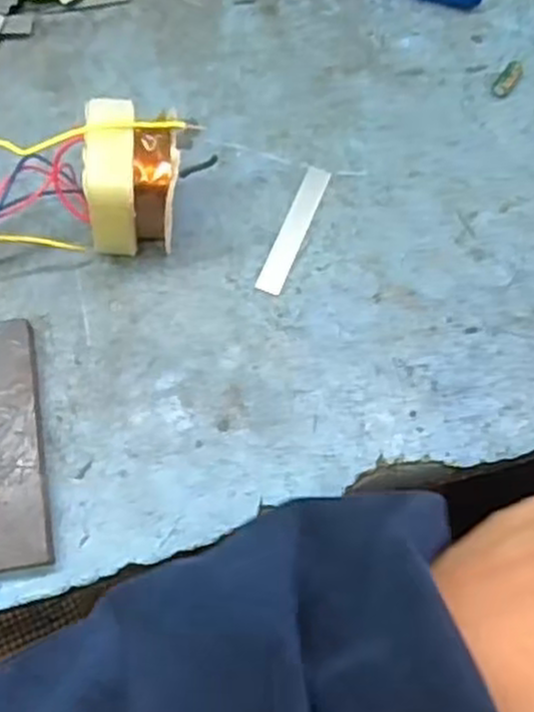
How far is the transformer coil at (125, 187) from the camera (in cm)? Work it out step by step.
Opposite edges: (128, 99), (128, 257)
True span ≈ 6.7 cm
Span in the image = 257 - 99 = 158 px
Focal length ≈ 810 px
Depth = focal length × true span / span in the image = 810 × 6.7 / 158 = 34.3 cm
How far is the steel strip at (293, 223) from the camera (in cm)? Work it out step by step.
Opposite edges: (321, 169), (265, 294)
True span ≈ 6.2 cm
Span in the image = √((321 - 265)² + (294 - 169)²) = 137 px
Depth = focal length × true span / span in the image = 810 × 6.2 / 137 = 36.7 cm
